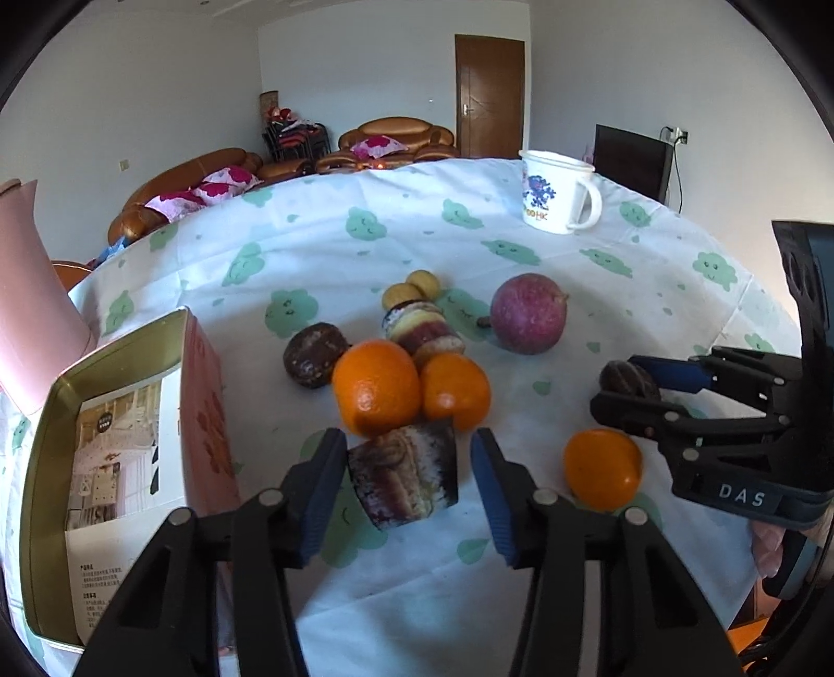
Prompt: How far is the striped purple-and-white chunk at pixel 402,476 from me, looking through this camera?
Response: About 10.2 cm

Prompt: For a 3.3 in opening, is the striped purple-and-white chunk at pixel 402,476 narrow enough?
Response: Yes

